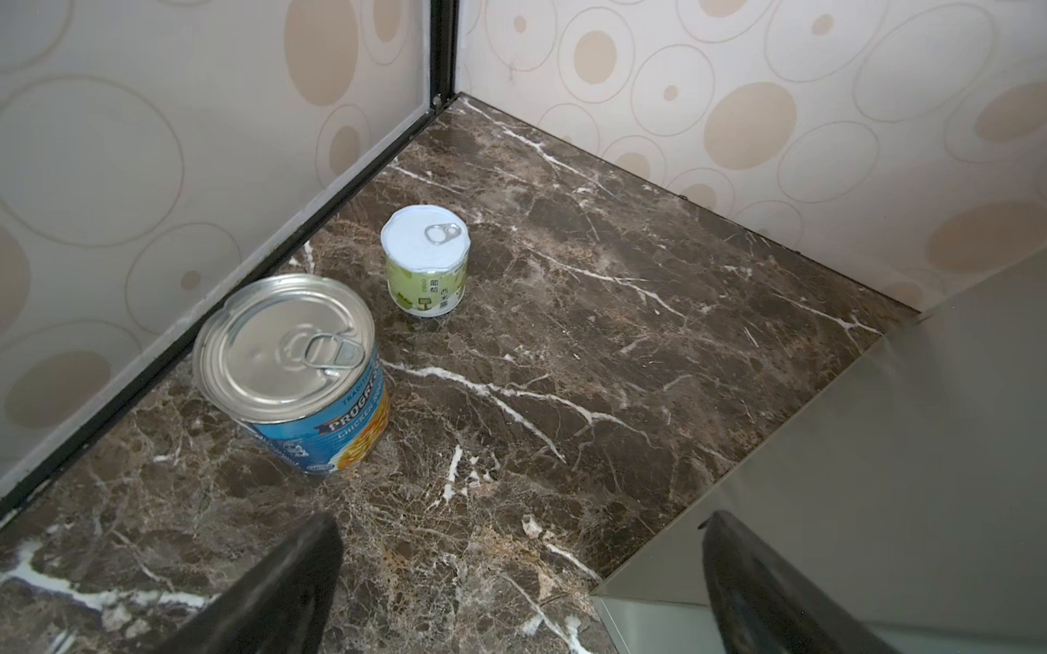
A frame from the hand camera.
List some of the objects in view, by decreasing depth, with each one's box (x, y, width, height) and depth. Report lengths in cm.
small green can: [381, 205, 90, 112], 31.4 cm
blue soup can: [193, 274, 196, 201], 19.7 cm

